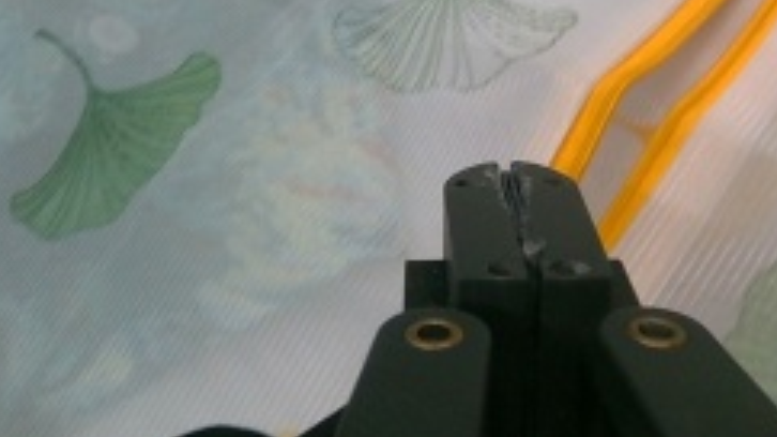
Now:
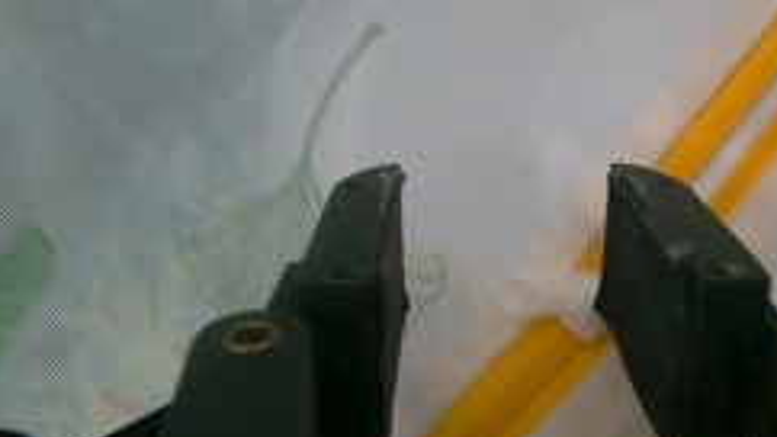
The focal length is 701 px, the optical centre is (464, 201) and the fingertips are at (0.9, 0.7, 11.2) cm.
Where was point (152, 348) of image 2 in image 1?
[326, 138]
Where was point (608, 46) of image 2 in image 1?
out of view
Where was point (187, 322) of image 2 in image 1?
[358, 122]
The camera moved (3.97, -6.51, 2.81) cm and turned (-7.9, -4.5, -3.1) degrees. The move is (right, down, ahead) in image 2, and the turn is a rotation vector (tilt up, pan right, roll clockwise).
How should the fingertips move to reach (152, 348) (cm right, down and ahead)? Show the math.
Match in image 1: (326, 138)
Lens distortion: small
Without the rotation = (326, 138) rotated by (7.9, 4.5, 3.1) degrees = (386, 34)
Disparity in y = 34 - 348 = -314 px
Pixels from centre = 34 - 201 = -167 px
Depth = (focal length * move down - pixels from centre * move ahead) / disparity = (701 * (-6.51) - (-167) * 2.81) / (-314) = (-4563.51 - (-469.27)) / (-314) = -4094.24 / (-314) = 13.0 cm
Right of the camera = (x - centre x) * depth / focal length = (152 - 464) * 13.0 / 701 = -5.8 cm
Down from the camera = (y - centre y) * depth / focal length = (348 - 201) * 13.0 / 701 = 2.7 cm
Offset = (right, down, depth) - fingertips = (-5.8, 2.7, 13.0) - (0.9, 0.7, 11.2) = (-6.7, 2.0, 1.8) cm
Between the fingers? no
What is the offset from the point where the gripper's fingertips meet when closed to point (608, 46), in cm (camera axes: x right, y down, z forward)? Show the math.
Match in image 1: out of view, so can't triangulate
Depth by eye: about 13.5 cm
Right of the camera = (x - centre x) * depth / focal length = (608 - 464) * 13.5 / 701 = 2.8 cm
Down from the camera = (y - centre y) * depth / focal length = (46 - 201) * 13.5 / 701 = -3.0 cm
Offset = (right, down, depth) - fingertips = (2.8, -3.0, 13.5) - (0.9, 0.7, 11.2) = (1.9, -3.7, 2.3) cm
Between the fingers? no
